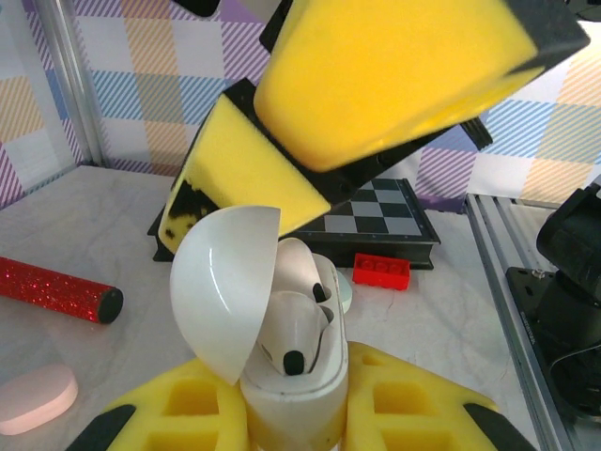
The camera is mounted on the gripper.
Who's closer to the camera, the black-and-white checkered board at column 376, row 211 or the red toy brick at column 382, row 272? The red toy brick
Less than 20cm between the lens and the red glitter cylinder at column 56, row 292? True or false? False
Determine whether point column 342, row 249 is positioned at a distance of less than 30cm from the camera. True or false? False
Let me know the depth of point column 82, row 250. Use centimeters. 48.3cm
I'm trying to figure out if the pink pebble-shaped case at column 37, row 396 or the open charging case at column 292, row 399 is closer to the camera. Which? The open charging case
Is point column 298, row 186 farther from the camera than point column 507, row 101? True or false? False
Estimate depth: point column 152, row 183. Use centimeters. 65.2cm
